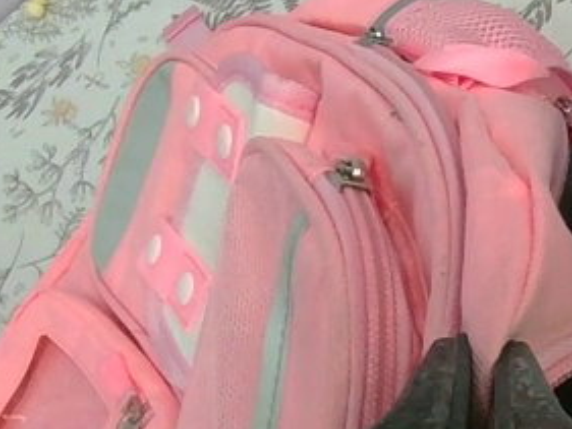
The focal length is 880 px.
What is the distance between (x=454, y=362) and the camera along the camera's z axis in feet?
0.403

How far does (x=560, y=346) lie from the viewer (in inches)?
5.86

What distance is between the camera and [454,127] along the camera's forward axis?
0.560 feet

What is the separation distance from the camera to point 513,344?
132 millimetres

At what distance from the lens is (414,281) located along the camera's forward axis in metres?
0.166

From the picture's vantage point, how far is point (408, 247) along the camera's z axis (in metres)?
0.168

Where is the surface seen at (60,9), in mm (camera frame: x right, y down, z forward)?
(-139, -131, 617)

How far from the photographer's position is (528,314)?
140 mm

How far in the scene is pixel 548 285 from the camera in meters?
0.144

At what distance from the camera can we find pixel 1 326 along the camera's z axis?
555mm

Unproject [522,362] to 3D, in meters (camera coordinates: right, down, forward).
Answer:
(0.033, 0.021, 0.121)

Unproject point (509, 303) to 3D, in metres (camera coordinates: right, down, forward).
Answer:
(0.037, 0.015, 0.140)
